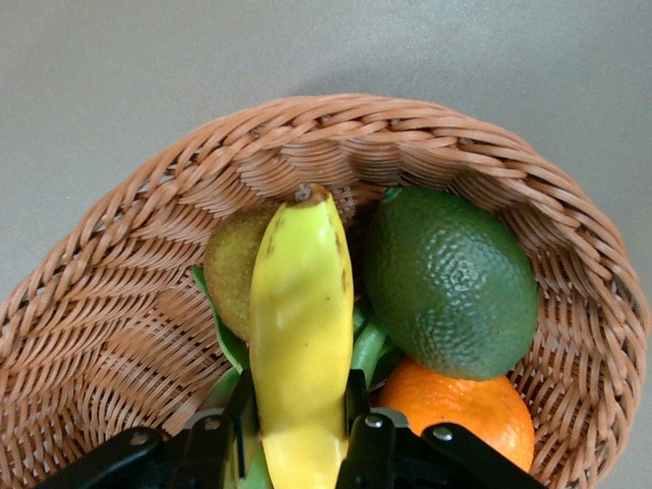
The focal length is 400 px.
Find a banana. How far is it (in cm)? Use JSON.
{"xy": [302, 336], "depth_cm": 12.7}
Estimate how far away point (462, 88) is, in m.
0.189
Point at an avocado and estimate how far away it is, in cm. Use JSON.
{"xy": [447, 280], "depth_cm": 13.7}
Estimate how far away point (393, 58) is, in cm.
18.6
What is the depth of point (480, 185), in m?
0.144
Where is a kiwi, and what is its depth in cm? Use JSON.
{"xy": [232, 271], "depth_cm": 15.4}
